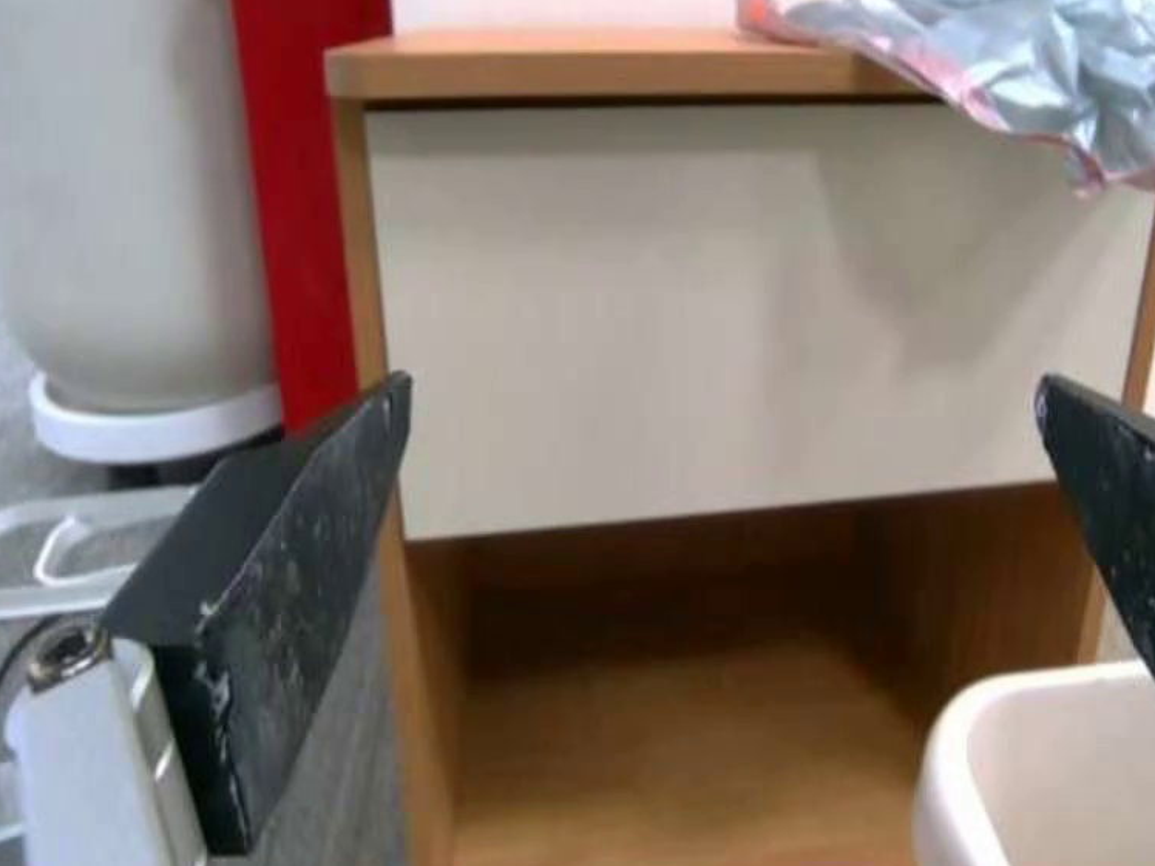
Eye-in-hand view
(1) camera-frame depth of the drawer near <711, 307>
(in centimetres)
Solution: 33.6 cm
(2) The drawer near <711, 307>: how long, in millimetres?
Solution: 351 mm
